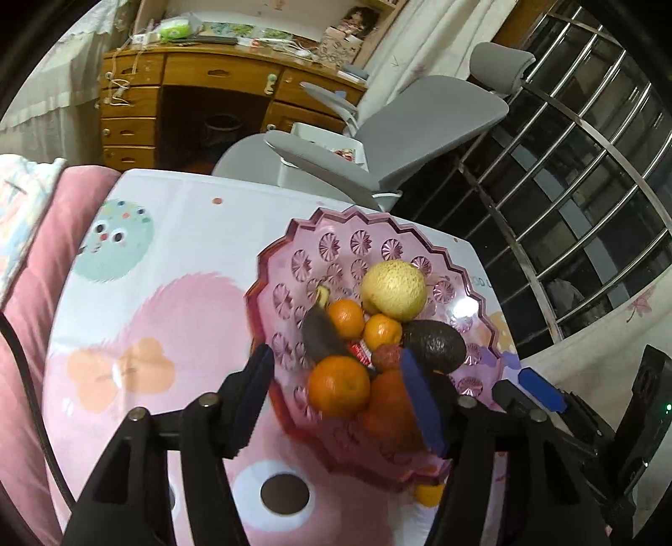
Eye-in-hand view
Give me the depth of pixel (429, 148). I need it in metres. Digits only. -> 0.463
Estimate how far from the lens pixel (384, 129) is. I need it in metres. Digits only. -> 0.659
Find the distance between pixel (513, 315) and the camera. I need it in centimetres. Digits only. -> 52.7
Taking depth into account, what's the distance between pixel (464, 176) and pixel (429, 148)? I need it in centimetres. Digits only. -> 32.9
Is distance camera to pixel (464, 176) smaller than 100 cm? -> yes
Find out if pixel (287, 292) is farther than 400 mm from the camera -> no
